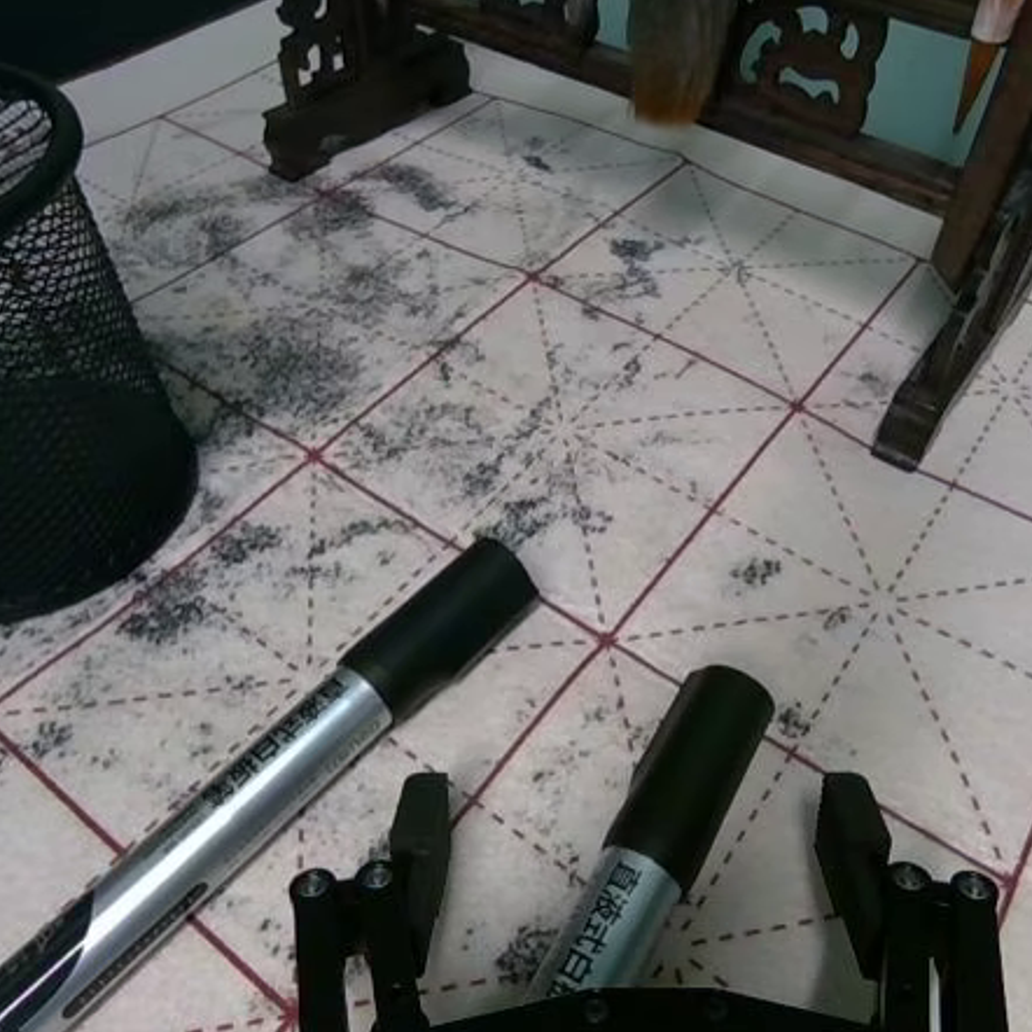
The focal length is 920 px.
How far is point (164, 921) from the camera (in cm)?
16.9
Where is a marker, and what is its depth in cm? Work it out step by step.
Location: (428, 640)
Edges: (209, 783), (263, 842)
Size in pixels = sqrt((263 - 209)^2 + (842 - 783)^2) = 80 px
Actual size: about 1.6 cm
Distance = focal length * actual size / size in pixels = 920 * 1.6 / 80 = 18.4 cm
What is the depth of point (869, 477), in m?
0.259
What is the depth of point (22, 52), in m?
0.419
